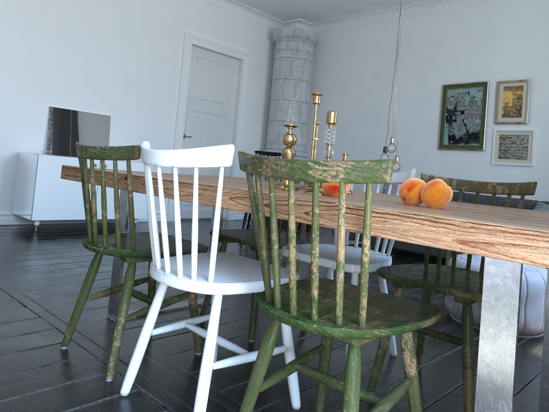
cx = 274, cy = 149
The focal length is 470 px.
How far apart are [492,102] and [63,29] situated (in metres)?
4.88

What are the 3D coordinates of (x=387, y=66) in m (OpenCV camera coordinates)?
(1.55, -1.15, 6.50)

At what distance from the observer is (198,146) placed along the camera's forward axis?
21.3 feet

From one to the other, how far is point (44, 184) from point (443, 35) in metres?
4.90

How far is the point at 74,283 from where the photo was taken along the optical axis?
9.28ft

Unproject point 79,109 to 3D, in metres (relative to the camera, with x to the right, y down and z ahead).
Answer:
(-2.16, -0.45, 5.21)

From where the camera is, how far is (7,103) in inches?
185

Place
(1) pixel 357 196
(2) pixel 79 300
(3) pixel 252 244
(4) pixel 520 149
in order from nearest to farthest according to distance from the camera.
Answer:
(1) pixel 357 196, (2) pixel 79 300, (3) pixel 252 244, (4) pixel 520 149

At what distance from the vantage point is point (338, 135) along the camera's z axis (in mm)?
6949

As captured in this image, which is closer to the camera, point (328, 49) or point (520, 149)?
point (520, 149)

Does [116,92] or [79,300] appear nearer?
[79,300]

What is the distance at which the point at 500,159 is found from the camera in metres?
5.37

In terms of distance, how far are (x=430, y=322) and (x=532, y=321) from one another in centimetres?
172

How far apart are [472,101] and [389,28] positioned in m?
1.60

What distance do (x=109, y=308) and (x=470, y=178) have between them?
4564mm

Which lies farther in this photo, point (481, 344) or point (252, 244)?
point (252, 244)

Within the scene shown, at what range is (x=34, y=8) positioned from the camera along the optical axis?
484cm

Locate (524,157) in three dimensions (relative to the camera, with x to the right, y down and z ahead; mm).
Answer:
(2755, 86, 5211)

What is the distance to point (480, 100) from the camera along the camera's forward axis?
5.59 m

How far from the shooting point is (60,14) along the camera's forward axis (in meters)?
5.03

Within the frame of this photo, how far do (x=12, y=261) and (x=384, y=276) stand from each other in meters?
2.68

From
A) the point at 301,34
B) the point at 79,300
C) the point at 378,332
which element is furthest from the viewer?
the point at 301,34

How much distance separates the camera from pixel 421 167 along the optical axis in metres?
6.02
